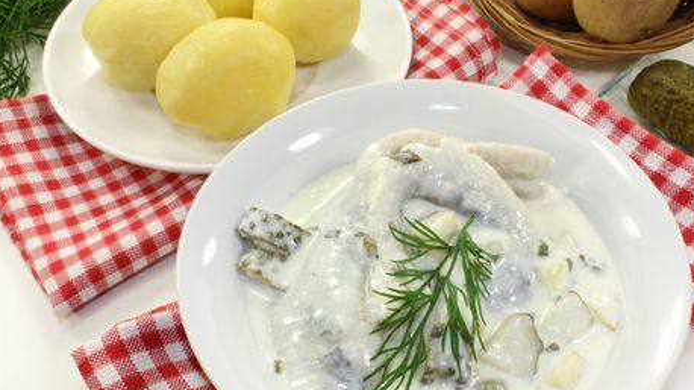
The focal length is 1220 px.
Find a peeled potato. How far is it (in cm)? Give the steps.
Pixel: (228, 78)
Endpoints: (158, 99), (293, 56)
Apparent size = sqrt((293 - 158)**2 + (99 - 56)**2) = 142 px
Real size ~ 7.0 cm
Distance from the camera = focal length * real size / apparent size = 1220 * 7.0 / 142 = 60.1 cm
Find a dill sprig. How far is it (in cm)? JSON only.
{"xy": [425, 302], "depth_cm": 51.0}
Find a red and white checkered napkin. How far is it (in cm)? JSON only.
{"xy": [681, 184], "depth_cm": 60.6}
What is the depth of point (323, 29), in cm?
64.7
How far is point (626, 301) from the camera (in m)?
0.531
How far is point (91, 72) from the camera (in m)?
0.656
